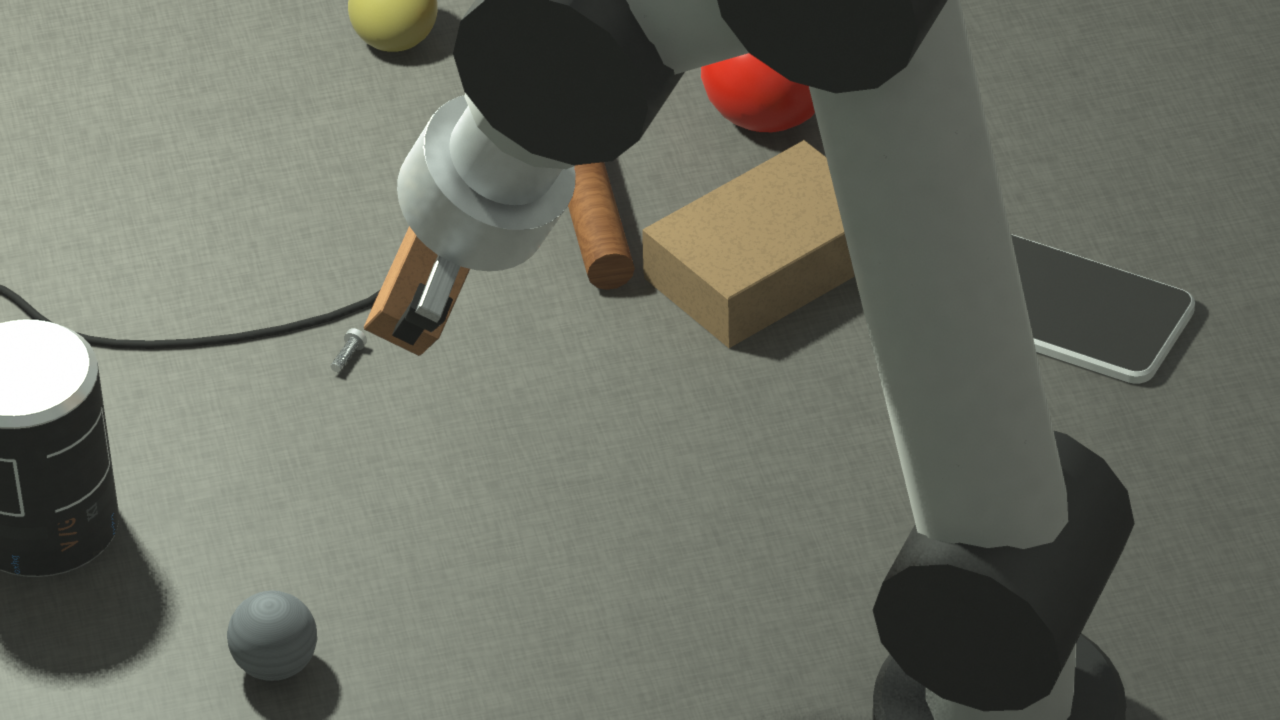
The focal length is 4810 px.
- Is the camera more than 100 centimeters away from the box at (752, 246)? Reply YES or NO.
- YES
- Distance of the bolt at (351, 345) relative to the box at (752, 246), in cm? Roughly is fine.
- 21 centimeters
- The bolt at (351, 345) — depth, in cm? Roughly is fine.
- 245 centimeters
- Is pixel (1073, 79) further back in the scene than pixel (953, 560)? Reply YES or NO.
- YES
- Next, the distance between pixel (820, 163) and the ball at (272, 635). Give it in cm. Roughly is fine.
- 43 centimeters
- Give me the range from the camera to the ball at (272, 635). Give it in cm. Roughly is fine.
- 227 centimeters
